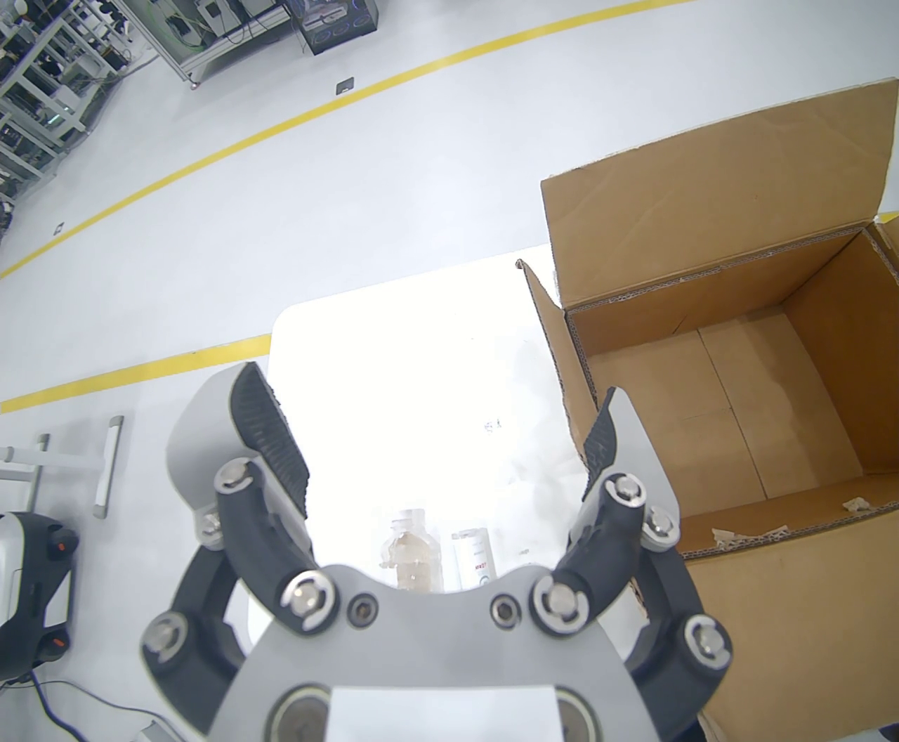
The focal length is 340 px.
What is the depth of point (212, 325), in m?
1.57
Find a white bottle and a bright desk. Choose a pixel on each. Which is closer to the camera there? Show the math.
White bottle: pixel (477, 554), depth ≈ 40.8 cm
Bright desk: pixel (392, 365), depth ≈ 55.4 cm
Comparison: 40.8 < 55.4
Closer to the camera: white bottle
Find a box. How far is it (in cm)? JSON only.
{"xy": [774, 599], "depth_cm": 20.6}
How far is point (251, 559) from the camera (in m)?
0.07
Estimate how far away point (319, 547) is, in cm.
50.1
